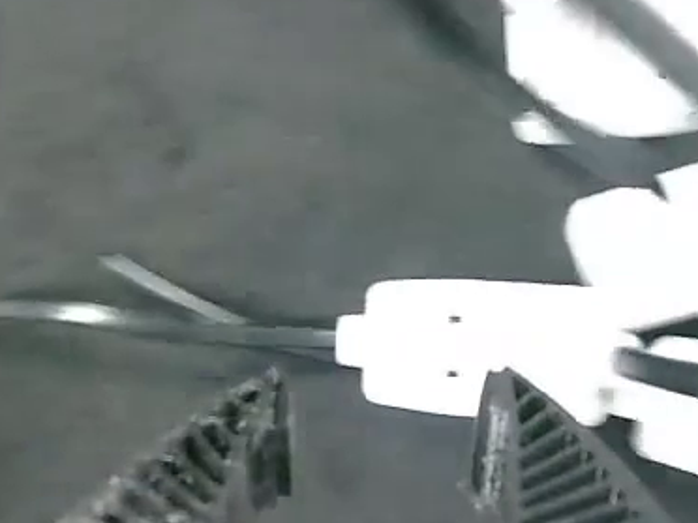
[request] Depth to the spot at pixel (678,402), please. Tell me briefly.
[reply] Roughly 17.5 centimeters.
[request] Depth to the spot at pixel (164,102), please. Tell me briefly.
[reply] 22.2 centimeters from the camera.
[request] distance from camera to the spot at pixel (593,98)? Tell me briefly.
[reply] Roughly 20.1 centimeters.
[request] i need the depth for the spot at pixel (674,188)
Tell me briefly.
[reply] Depth: 19.0 centimeters.
[request] What is the distance between the camera and the spot at pixel (394,477)? Answer in a sentence.
[reply] It's roughly 19.9 centimeters from the lens.
[request] Please give distance of the spot at pixel (394,477) from the spot at pixel (188,62). Tell me briefly.
[reply] Just about 11.8 centimeters.
[request] If you measured straight from the spot at pixel (678,402) to the spot at pixel (593,98) with a ruler, what would you get? Tell me briefly.
[reply] ~7.3 centimeters
[request] closest to cam between the spot at pixel (188,62) and the spot at pixel (668,396)? Answer in a sentence.
[reply] The spot at pixel (668,396) sits closer.
